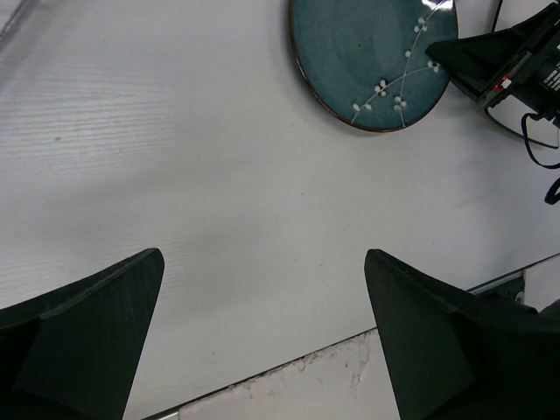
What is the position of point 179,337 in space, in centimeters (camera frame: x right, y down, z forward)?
(-9.5, 12.0, 33.4)

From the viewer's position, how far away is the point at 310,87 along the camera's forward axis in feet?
1.138

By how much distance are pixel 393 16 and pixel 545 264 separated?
549 millimetres

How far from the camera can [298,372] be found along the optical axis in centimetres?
40.5

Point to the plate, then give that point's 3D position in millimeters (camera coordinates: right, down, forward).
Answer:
[367, 59], at (100, -171, 373)

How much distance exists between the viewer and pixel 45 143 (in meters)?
0.263

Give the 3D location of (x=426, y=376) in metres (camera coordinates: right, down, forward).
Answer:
(0.040, 0.043, 0.090)

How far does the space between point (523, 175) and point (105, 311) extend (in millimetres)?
659

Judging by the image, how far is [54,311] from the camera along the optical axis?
0.259 ft

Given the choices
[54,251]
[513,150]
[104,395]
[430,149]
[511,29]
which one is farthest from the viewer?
[513,150]

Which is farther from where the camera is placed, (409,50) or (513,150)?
(513,150)

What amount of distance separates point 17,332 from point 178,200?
255 millimetres

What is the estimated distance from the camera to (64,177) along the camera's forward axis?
27.2cm

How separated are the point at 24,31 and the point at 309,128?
254 mm

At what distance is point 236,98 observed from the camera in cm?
32.7

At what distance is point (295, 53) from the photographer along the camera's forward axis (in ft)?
1.107

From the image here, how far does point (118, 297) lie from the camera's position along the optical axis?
0.109 m

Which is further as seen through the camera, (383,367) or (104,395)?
(383,367)
